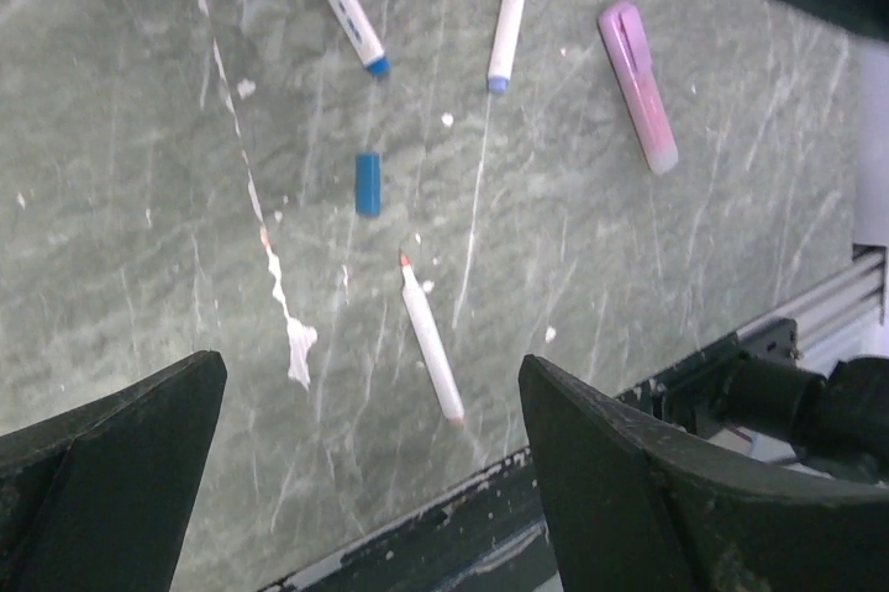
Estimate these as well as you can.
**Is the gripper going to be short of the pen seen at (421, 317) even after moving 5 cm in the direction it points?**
yes

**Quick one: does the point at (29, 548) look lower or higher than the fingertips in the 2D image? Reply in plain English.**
The point at (29, 548) is lower in the 2D image.

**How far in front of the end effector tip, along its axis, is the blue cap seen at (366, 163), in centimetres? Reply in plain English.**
The approach-axis offset between the TCP and the blue cap seen at (366, 163) is 14.7 cm.

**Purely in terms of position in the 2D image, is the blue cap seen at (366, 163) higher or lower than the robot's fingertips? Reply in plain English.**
The blue cap seen at (366, 163) is higher in the 2D image.

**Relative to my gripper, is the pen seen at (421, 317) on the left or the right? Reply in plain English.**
Horizontally, the pen seen at (421, 317) is offset from the gripper to the right.

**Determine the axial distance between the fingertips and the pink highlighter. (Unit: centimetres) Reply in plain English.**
To be level with the pink highlighter, the gripper must still advance 26.2 cm.

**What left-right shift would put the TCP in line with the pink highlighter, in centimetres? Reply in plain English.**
The side-to-side move that centers the gripper on the pink highlighter is 14.7 cm to the right.

